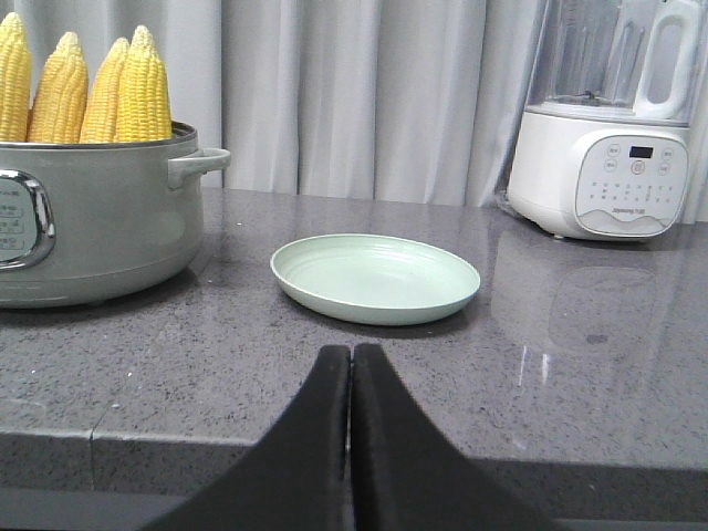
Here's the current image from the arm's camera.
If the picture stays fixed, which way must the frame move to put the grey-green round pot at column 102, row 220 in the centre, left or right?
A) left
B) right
A
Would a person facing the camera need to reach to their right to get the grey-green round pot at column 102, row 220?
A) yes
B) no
A
